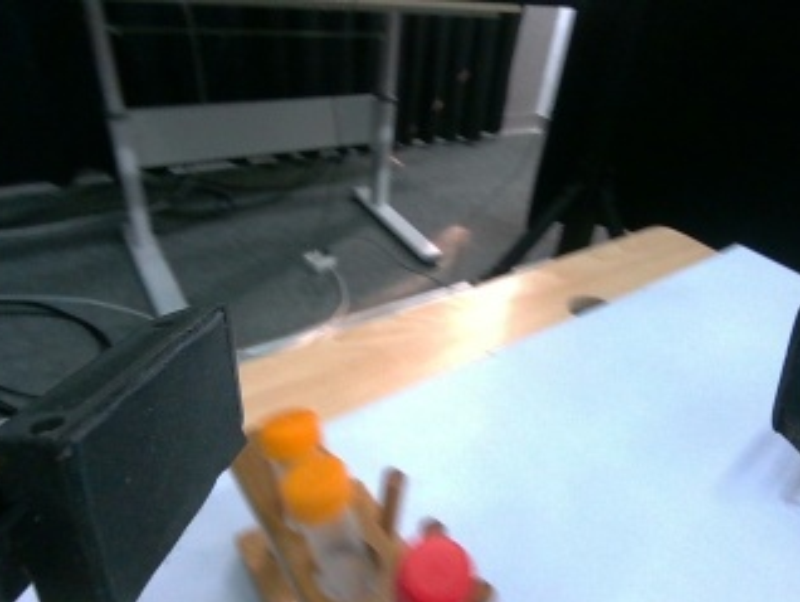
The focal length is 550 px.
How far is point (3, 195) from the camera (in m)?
1.667
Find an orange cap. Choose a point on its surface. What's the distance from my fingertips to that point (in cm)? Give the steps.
Where the fingertips would meet: pixel (501, 339), depth ≈ 11.4 cm
Orange cap: pixel (315, 484), depth ≈ 16.4 cm
Forward = object depth − fingertip depth = 16.4 − 11.4 = 5.0 cm
Right of the fingertips ≈ -5.2 cm
Down from the fingertips ≈ 4.7 cm
Distance = √(forward² + right² + down²) = √(5.0² + (-5.2)² + 4.7²) = 8.6 cm
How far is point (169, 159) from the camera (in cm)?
147.1
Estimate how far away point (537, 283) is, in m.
0.551
